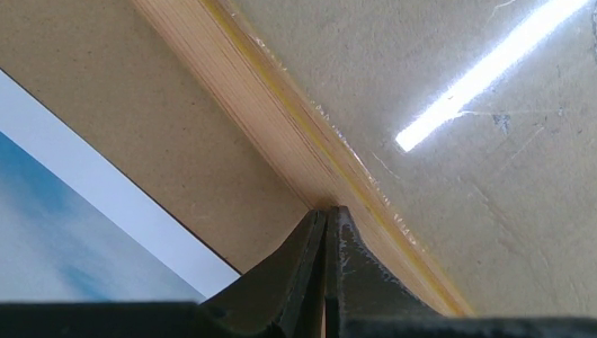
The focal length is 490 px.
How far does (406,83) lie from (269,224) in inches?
2.63

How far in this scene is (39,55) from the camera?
0.147 meters

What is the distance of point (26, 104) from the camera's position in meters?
0.152

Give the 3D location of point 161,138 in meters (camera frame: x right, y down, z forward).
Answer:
(-0.043, -0.010, 0.158)

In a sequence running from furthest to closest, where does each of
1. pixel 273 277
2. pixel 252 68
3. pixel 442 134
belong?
pixel 442 134 → pixel 252 68 → pixel 273 277

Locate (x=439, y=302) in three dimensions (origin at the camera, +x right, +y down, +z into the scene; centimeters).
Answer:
(5.3, 5.0, 18.0)

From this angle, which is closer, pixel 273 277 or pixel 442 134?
pixel 273 277

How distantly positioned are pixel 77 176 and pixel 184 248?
41mm

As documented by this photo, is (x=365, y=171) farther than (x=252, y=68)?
Yes

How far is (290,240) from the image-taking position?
0.375 feet

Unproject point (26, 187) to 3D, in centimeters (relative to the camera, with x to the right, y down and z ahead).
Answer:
(-8.4, 0.5, 16.1)

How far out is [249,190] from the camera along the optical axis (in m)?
0.166

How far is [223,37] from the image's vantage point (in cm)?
14.0

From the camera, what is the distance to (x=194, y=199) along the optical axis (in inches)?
6.53

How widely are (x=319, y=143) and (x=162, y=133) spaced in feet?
0.162

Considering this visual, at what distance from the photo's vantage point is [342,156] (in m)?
0.163

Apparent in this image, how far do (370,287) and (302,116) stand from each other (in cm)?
8.0

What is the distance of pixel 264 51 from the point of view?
0.494 feet

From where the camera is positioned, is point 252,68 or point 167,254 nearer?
point 252,68

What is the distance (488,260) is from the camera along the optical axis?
18.4 cm

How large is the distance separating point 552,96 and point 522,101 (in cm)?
1.2

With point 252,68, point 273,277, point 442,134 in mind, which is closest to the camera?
point 273,277
